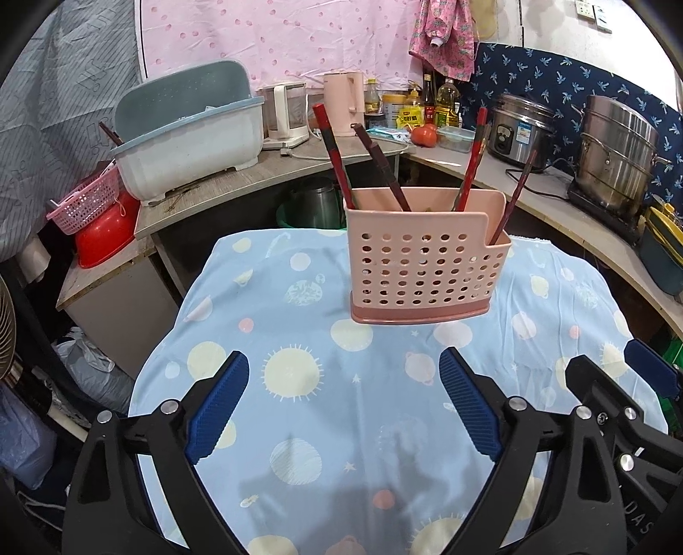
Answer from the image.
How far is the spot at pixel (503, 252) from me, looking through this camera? 25.4 centimetres from the camera.
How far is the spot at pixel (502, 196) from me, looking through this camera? 26.1 centimetres from the camera.
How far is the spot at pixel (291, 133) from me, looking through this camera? 74.1 centimetres from the camera.
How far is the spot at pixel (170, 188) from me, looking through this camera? 52.3 centimetres from the camera.
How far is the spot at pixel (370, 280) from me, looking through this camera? 28.0 centimetres from the camera.
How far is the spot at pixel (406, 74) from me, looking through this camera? 96.0 centimetres from the camera.
